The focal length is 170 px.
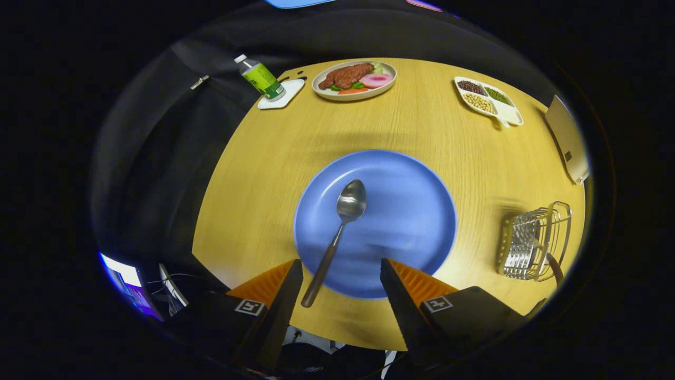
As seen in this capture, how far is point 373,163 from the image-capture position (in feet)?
0.750

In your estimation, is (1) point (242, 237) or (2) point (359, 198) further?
(1) point (242, 237)

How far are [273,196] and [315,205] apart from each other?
9.1 cm

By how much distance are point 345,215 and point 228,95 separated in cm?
88.4

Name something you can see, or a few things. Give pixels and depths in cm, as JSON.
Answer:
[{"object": "worktop", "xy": [252, 174], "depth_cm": 30.8}, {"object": "blue plate", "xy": [411, 211], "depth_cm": 20.0}, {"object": "spoon", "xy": [338, 231], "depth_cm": 21.4}]

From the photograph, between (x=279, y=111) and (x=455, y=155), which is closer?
(x=455, y=155)

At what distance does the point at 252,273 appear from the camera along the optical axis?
240 mm

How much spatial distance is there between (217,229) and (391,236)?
0.345 m

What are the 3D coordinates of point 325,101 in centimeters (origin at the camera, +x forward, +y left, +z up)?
(32.6, 3.6, 24.1)

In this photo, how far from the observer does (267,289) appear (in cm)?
8.9

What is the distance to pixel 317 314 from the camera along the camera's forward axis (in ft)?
0.620

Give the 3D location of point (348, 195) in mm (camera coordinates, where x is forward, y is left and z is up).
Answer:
(219, -9, 2)

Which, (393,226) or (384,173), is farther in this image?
(384,173)

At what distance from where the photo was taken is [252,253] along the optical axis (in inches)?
9.91

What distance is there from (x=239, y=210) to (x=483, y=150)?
1.468 ft

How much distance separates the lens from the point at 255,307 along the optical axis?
0.060 m

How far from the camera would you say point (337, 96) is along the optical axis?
28.8cm

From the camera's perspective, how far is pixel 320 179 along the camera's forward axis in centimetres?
23.0
